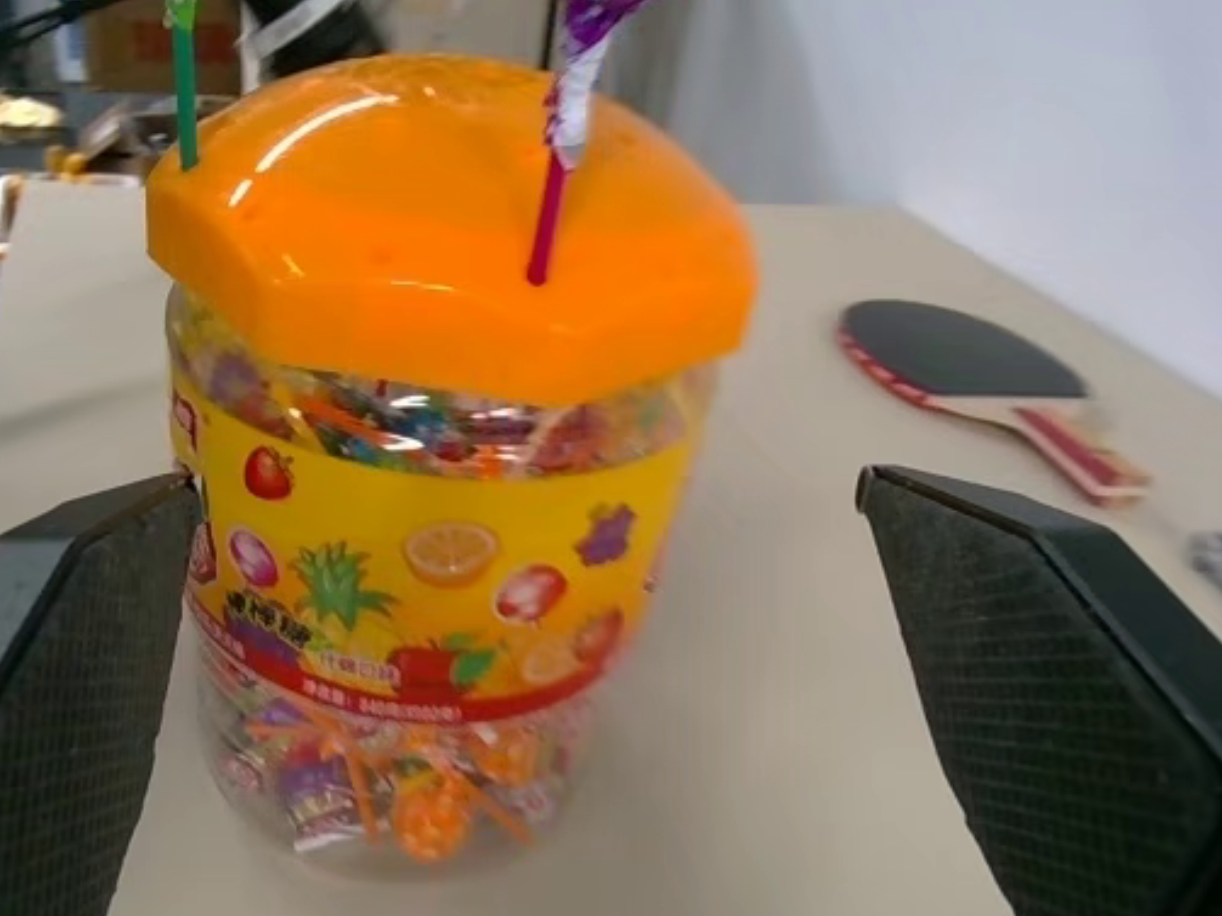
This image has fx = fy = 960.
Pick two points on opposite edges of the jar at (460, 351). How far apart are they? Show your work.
Real span: about 20.5 cm
Edges: (429, 58), (514, 848)
Span in the image = sqrt((514 - 429)^2 + (848 - 58)^2) = 795 px
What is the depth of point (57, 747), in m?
0.067
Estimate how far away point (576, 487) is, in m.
0.189
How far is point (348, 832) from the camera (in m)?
0.252
